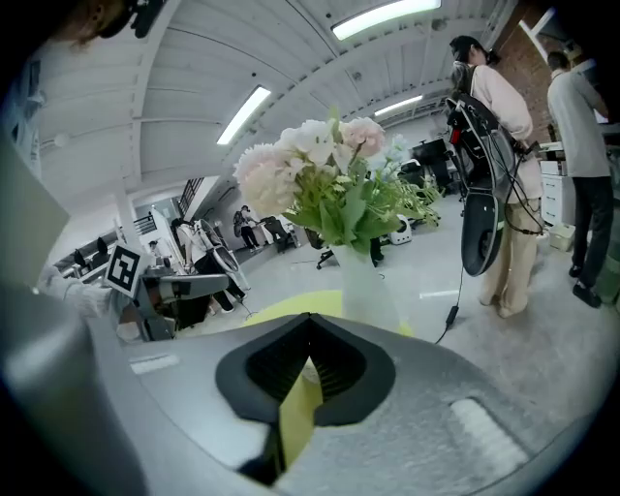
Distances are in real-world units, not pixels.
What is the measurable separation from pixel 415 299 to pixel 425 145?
188.01 inches

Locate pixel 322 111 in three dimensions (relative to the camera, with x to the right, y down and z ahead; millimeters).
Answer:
(250, -2875, 2559)

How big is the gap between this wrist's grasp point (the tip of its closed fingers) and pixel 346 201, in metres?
0.097

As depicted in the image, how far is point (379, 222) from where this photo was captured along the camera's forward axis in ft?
0.492

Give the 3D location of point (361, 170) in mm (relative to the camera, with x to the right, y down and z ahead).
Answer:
(45, -64, 117)

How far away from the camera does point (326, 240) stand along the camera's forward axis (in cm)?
15.8

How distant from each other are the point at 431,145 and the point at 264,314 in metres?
5.486

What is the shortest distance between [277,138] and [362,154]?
394.0cm

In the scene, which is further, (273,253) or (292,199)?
(273,253)

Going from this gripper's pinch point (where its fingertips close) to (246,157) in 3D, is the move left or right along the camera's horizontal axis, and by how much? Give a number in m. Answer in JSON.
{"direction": "left", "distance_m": 0.055}

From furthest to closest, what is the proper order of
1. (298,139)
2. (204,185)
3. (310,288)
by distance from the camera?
(204,185) → (310,288) → (298,139)

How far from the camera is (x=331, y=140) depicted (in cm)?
10.3

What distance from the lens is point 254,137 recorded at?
2568mm

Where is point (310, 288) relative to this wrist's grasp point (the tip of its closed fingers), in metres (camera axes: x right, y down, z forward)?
(0.004, 0.513, 1.668)

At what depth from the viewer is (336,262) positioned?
2.192 m

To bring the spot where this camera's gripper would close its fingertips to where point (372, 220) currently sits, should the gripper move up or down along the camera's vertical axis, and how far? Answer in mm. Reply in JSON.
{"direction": "up", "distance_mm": 77}

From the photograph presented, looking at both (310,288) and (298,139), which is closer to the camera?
(298,139)

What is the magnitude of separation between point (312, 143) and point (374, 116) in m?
4.690

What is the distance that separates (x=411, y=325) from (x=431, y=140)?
5106mm

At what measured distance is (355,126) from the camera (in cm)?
11.0

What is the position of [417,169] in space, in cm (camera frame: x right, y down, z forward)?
(189.9, -132.2, 210.6)

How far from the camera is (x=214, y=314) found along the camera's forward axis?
1876 millimetres

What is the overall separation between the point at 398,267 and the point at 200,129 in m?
3.448

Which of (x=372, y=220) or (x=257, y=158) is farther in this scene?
(x=372, y=220)

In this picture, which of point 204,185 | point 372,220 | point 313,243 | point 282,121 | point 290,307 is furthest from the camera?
point 204,185

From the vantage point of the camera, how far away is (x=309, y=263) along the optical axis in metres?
2.529

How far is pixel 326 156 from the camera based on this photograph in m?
0.103
